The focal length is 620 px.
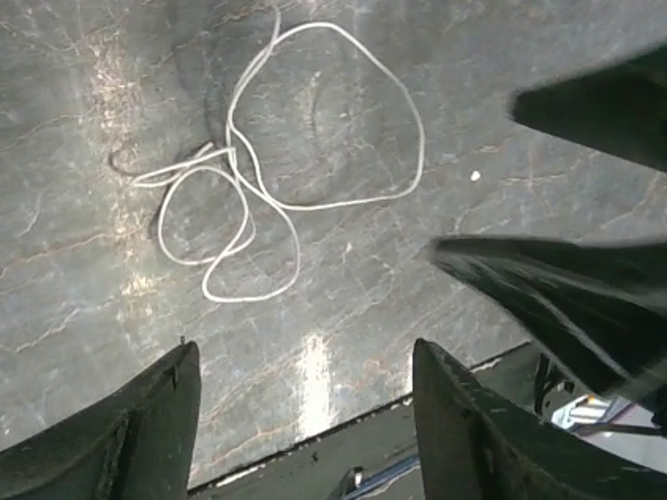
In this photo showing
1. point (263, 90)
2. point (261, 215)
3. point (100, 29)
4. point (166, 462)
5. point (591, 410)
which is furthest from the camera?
point (591, 410)

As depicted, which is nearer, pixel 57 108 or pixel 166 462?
pixel 166 462

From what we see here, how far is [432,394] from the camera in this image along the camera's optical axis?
0.126 meters

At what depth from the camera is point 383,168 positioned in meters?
0.338

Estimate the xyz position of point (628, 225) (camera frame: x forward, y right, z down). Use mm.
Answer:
(520, 244, -20)

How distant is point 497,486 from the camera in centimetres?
8.2

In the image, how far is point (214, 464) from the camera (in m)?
0.342

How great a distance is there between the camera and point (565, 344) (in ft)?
0.711

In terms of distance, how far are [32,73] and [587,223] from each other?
1.314 feet

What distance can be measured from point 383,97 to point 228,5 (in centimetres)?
9.6

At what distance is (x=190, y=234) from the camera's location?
0.283 m

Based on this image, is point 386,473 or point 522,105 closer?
point 522,105

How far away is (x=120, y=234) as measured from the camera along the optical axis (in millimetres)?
263

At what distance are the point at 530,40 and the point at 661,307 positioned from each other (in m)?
0.248

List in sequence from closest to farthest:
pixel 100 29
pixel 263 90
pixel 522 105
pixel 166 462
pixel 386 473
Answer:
1. pixel 166 462
2. pixel 100 29
3. pixel 522 105
4. pixel 263 90
5. pixel 386 473

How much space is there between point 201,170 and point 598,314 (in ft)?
0.561

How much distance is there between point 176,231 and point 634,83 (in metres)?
0.192

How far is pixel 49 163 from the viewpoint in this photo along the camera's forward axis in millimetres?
236

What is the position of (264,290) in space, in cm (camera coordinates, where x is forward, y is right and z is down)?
(32.0, -3.6, 2.1)

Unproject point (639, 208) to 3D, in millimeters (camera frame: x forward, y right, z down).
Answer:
(520, 253, -34)

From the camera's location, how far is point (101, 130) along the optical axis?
24.4 cm

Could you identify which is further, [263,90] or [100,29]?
[263,90]
